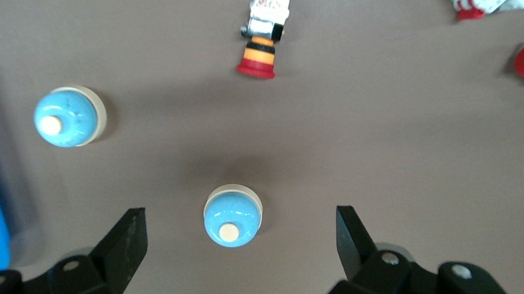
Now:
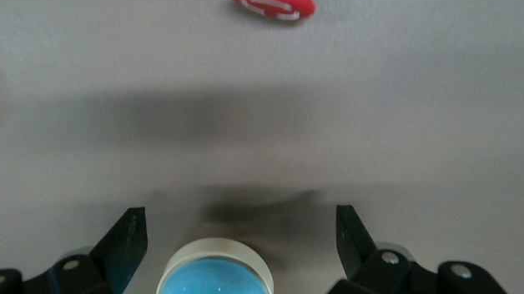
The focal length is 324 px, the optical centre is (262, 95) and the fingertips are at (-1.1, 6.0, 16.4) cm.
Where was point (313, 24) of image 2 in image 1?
[276, 78]
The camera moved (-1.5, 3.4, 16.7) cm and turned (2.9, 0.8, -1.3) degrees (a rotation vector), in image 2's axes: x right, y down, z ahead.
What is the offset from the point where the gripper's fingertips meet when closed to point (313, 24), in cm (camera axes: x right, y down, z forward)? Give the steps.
Match in image 1: (276, 78)
Lens distortion: small
Corrected for the turn = (276, 78) rotated by (-2.9, -0.8, 1.3) degrees = (272, 95)
Shift in y = 95 - 24 = 71 px
Pixels from centre = 95 - 95 = 0 px
Depth = (focal length * move down - pixels from centre * move ahead) / shift = (324 * 3.4 - 0 * 16.7) / 71 = (1101.6 - 0) / 71 = 1101.6 / 71 = 15.5 cm
Right of the camera = (x - centre x) * depth / focal length = (313 - 262) * 15.5 / 324 = 2.4 cm
Down from the camera = (y - centre y) * depth / focal length = (24 - 95) * 15.5 / 324 = -3.4 cm
From the fingertips = (right, down, depth) - fingertips = (2.4, -3.4, 15.5) - (-1.1, 6.0, 16.4) = (3.5, -9.4, -0.9) cm
Between the fingers? no
